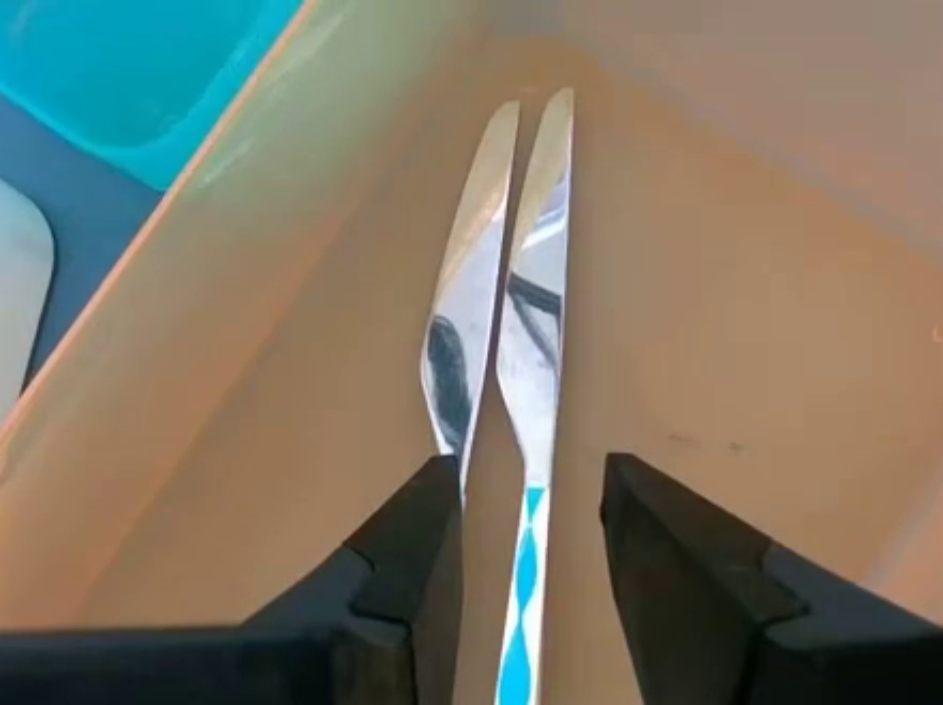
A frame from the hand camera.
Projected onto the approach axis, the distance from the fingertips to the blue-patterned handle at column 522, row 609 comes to five centimetres.
